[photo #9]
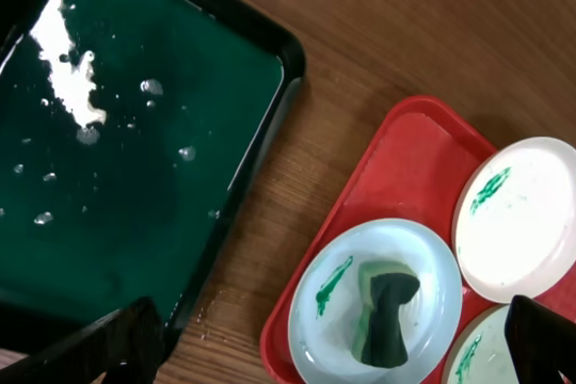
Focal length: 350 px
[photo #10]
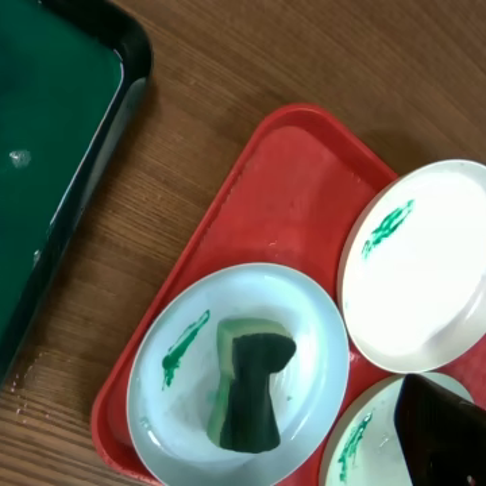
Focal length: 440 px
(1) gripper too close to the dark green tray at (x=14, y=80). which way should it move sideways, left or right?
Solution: right
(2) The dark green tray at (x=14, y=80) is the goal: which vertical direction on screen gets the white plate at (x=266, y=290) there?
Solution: up
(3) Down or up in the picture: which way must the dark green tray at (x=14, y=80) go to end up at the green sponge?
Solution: down
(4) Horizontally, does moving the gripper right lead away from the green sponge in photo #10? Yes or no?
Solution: no
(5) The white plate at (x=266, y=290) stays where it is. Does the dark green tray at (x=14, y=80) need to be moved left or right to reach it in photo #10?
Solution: right
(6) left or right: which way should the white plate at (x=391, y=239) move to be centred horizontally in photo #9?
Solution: left
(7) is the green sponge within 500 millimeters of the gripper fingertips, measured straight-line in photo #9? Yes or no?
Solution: yes
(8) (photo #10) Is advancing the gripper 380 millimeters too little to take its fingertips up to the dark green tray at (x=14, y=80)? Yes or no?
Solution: no
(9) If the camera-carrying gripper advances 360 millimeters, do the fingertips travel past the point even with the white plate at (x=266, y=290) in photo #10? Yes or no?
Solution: yes
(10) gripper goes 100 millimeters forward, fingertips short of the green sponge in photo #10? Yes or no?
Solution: yes
